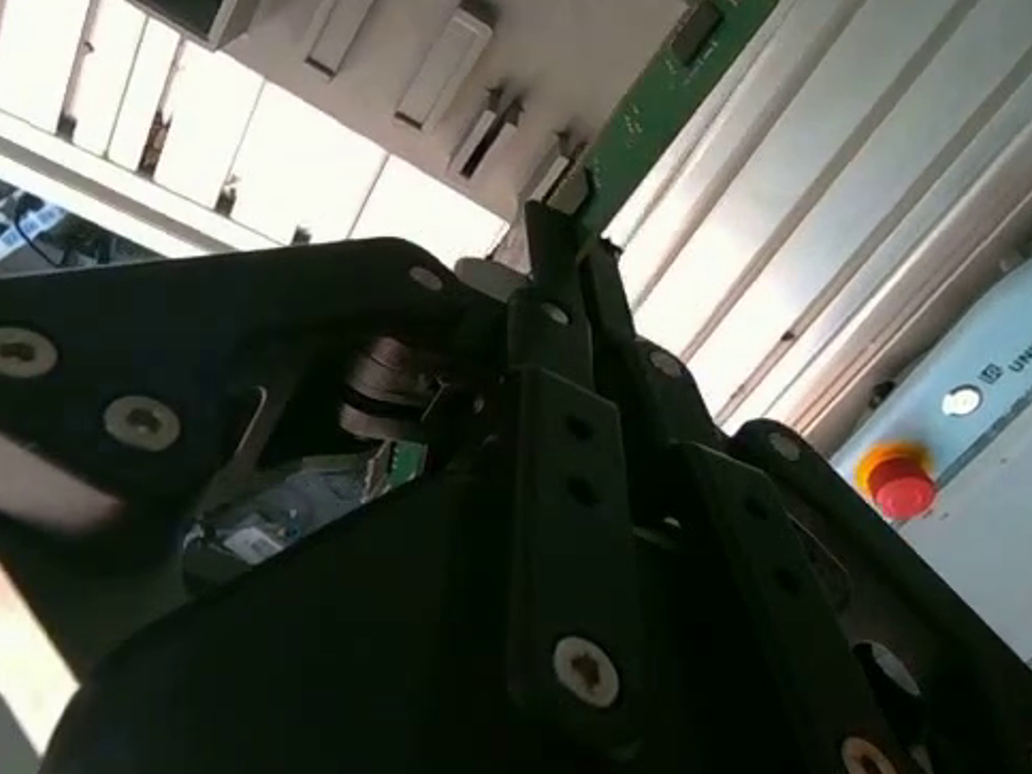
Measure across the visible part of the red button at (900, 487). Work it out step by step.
True size ≈ 2.8 cm
Edge pixels: (883, 461), (917, 513)
Size in the image = √((917 − 883)² + (513 − 461)²) = 62 px
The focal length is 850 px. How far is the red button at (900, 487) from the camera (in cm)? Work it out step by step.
Distance from the camera = focal length × true size ÷ size in the image = 850 × 2.8 ÷ 62 = 38.4 cm
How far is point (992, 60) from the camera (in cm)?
35.1
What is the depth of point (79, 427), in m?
0.072
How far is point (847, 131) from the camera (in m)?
0.370
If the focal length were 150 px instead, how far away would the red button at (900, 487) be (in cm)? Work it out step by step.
Distance from the camera = focal length × true size ÷ size in the image = 150 × 2.8 ÷ 62 = 6.8 cm
